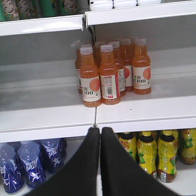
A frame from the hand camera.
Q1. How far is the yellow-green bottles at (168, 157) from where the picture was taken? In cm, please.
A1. 68.8

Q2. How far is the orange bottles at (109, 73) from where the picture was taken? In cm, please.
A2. 64.3

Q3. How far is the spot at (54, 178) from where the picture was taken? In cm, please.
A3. 6.9

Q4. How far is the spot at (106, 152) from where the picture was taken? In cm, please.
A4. 9.0

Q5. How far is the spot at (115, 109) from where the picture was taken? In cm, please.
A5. 65.1

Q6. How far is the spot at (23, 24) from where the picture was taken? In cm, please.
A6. 47.0

